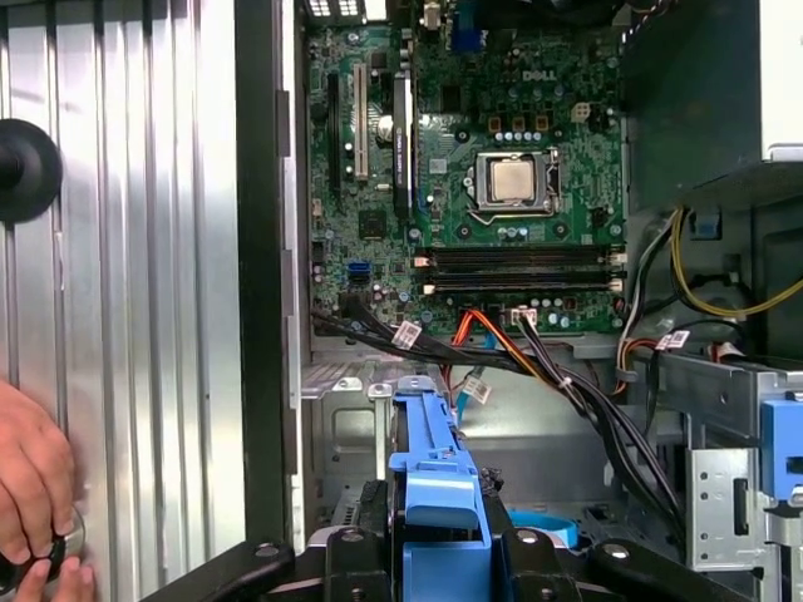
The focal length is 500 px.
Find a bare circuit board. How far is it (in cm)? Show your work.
Location: (515, 157)
Edges: (311, 180), (620, 180)
Apparent span = 620 − 311 = 309 px
Actual span ≈ 24.2 cm
Depth = focal length × actual span / apparent span = 500 × 24.2 / 309 = 39.2 cm
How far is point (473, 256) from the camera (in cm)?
38.0
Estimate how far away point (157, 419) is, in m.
0.406
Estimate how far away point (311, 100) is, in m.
0.387
